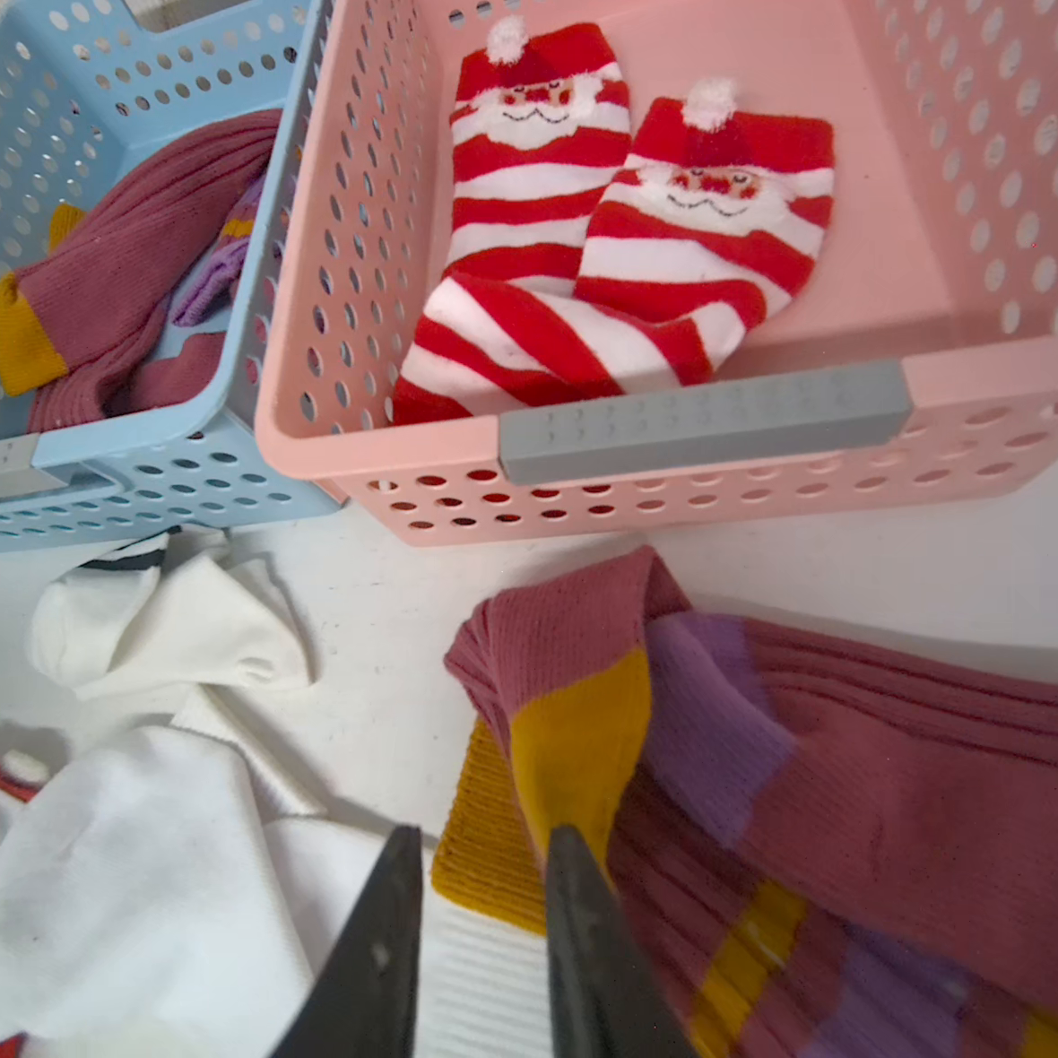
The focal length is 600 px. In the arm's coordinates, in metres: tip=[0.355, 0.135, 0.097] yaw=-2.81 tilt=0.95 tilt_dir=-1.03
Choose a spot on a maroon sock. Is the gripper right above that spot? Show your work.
Maroon sock: at (911, 802)
Going straight down, the gripper lands at: (565, 848)
Offset right in the picture: about 0.080 m
Offset up in the picture: about 0.009 m
Picture right, in the arm's axes = (cos(yaw), sin(yaw)) = (cos(-2.81), sin(-2.81)) = (-0.946, -0.326)
Picture up, in the arm's axes = (-sin(yaw), cos(yaw)) = (0.326, -0.946)
Move = offset right * picture right + offset up * picture up = 0.080 * (-0.946, -0.326) + 0.009 * (0.326, -0.946) = (-0.073, -0.035) m
New position = tip + move = (0.355, 0.135) + (-0.073, -0.035) = (0.282, 0.100) m
Distance to move = sqrt((-0.073)^2 + (-0.035)^2) = 0.081 m
Lined up (within 0.02 m)? 0.081 >= 0.02, so no
